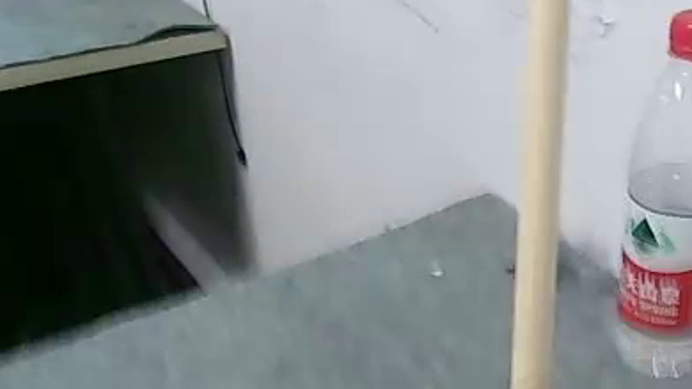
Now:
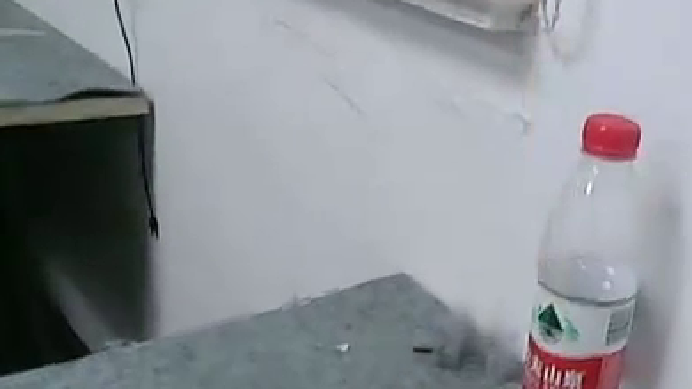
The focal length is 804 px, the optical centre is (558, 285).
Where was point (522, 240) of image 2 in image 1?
[608, 151]
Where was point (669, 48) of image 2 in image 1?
out of view
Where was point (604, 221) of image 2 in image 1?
out of view
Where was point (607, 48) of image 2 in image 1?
out of view
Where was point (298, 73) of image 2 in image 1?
out of view
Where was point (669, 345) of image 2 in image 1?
out of view
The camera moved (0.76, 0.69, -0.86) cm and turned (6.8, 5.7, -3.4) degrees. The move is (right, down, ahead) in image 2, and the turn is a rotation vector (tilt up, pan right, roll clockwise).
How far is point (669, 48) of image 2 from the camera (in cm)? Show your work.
In image 1: out of view, so can't triangulate
Estimated depth ≈ 45.7 cm
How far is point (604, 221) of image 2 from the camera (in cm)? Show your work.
In image 1: out of view, so can't triangulate
Estimated depth ≈ 45.8 cm
